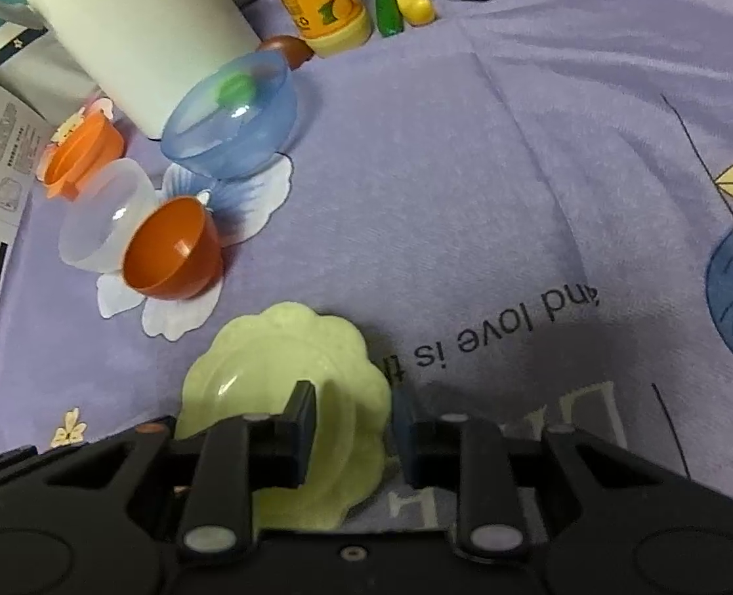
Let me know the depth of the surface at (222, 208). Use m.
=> That's 0.318 m.
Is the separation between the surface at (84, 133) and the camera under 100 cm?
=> yes
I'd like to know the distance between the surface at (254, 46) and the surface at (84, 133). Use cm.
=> ~21.9 cm
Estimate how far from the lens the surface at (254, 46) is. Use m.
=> 0.395 m, roughly.
